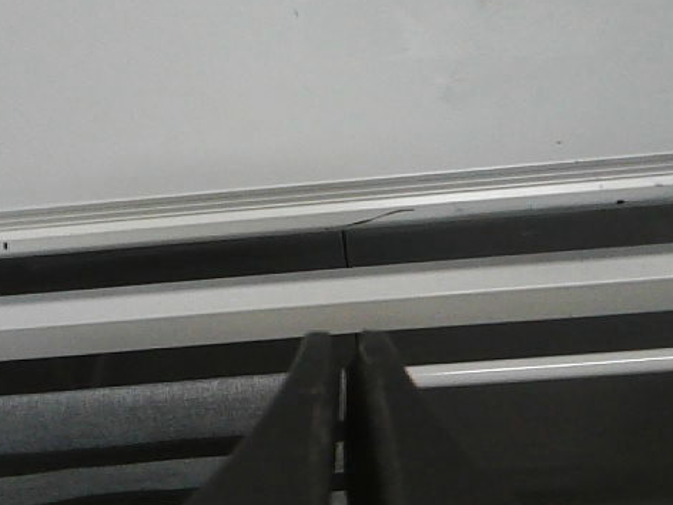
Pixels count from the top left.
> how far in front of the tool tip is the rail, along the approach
123 mm
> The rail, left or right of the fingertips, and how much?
2 mm to the right
